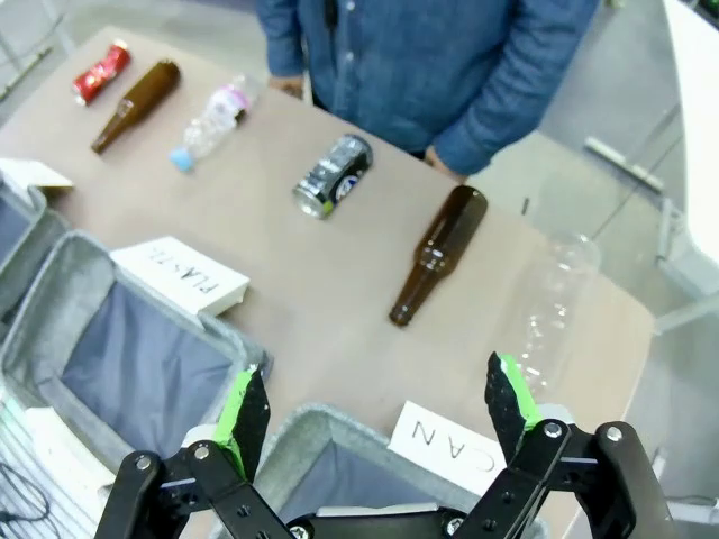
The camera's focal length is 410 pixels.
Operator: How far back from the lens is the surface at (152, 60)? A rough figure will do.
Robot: 63 centimeters
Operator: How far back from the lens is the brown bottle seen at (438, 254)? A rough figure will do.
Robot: 46 centimeters
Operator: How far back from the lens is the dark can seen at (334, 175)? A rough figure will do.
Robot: 50 centimeters
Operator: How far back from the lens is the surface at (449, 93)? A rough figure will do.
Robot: 51 centimeters
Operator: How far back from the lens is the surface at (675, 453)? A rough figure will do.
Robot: 124 centimeters
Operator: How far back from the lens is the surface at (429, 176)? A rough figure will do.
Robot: 56 centimeters
